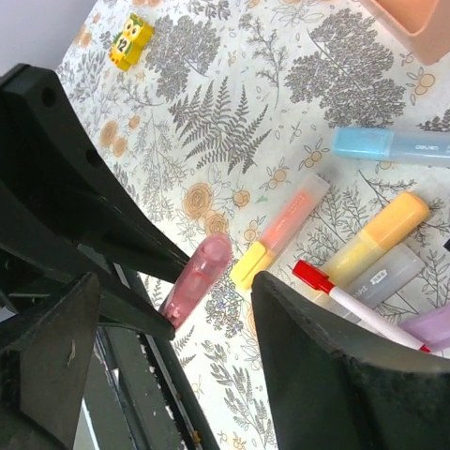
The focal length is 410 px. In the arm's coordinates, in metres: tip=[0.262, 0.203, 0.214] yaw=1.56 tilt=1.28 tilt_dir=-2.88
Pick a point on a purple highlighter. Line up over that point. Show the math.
Purple highlighter: at (445, 327)
Spot straight below the gripper: (193, 282)
Offset right in the image ≈ 0.048 m
Offset up in the image ≈ -0.012 m
Image right, in the arm's axes = (cos(yaw), sin(yaw)) = (cos(1.56), sin(1.56)) = (0.011, 1.000)
Image up, in the arm's axes = (-sin(yaw), cos(yaw)) = (-1.000, 0.011)
Move = offset right × image right + offset up × image up = 0.048 × (0.011, 1.000) + (-0.012) × (-1.000, 0.011) = (0.013, 0.048) m
Goal = tip + move = (0.262, 0.203) + (0.013, 0.048) = (0.275, 0.251) m
Length of the move = √(0.013² + 0.048²) = 0.050 m
Lined up already (within 0.02 m)? 0.050 ≥ 0.02, so no
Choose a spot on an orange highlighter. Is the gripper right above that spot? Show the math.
Orange highlighter: at (265, 248)
Spot straight below the gripper: (193, 282)
Offset right in the image ≈ -0.074 m, ignoring height (the point only appears right of the landing spot because of the viewpoint)
Offset up in the image ≈ 0.060 m
Image right, in the arm's axes = (cos(yaw), sin(yaw)) = (cos(1.56), sin(1.56)) = (0.011, 1.000)
Image up, in the arm's axes = (-sin(yaw), cos(yaw)) = (-1.000, 0.011)
Move = offset right × image right + offset up × image up = -0.074 × (0.011, 1.000) + 0.060 × (-1.000, 0.011) = (-0.061, -0.073) m
Goal = tip + move = (0.262, 0.203) + (-0.061, -0.073) = (0.201, 0.130) m
Length of the move = √((-0.061)² + (-0.073)²) = 0.095 m
Lined up (within 0.02 m)? 0.095 ≥ 0.02, so no
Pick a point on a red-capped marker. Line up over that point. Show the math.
Red-capped marker: at (307, 272)
Spot straight below the gripper: (193, 282)
Offset right in the image ≈ -0.034 m, ignoring height (the point only appears right of the landing spot because of the viewpoint)
Offset up in the image ≈ 0.033 m
Image right, in the arm's axes = (cos(yaw), sin(yaw)) = (cos(1.56), sin(1.56)) = (0.011, 1.000)
Image up, in the arm's axes = (-sin(yaw), cos(yaw)) = (-1.000, 0.011)
Move = offset right × image right + offset up × image up = -0.034 × (0.011, 1.000) + 0.033 × (-1.000, 0.011) = (-0.033, -0.034) m
Goal = tip + move = (0.262, 0.203) + (-0.033, -0.034) = (0.229, 0.169) m
Length of the move = √((-0.033)² + (-0.034)²) = 0.047 m
Lined up already (within 0.02 m)? 0.047 ≥ 0.02, so no
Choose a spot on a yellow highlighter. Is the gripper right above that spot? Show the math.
Yellow highlighter: at (406, 211)
Spot straight below the gripper: (193, 282)
Offset right in the image ≈ 0.038 m
Offset up in the image ≈ 0.065 m
Image right, in the arm's axes = (cos(yaw), sin(yaw)) = (cos(1.56), sin(1.56)) = (0.011, 1.000)
Image up, in the arm's axes = (-sin(yaw), cos(yaw)) = (-1.000, 0.011)
Move = offset right × image right + offset up × image up = 0.038 × (0.011, 1.000) + 0.065 × (-1.000, 0.011) = (-0.065, 0.039) m
Goal = tip + move = (0.262, 0.203) + (-0.065, 0.039) = (0.197, 0.242) m
Length of the move = √((-0.065)² + 0.039²) = 0.076 m
Lined up (within 0.02 m)? 0.076 ≥ 0.02, so no
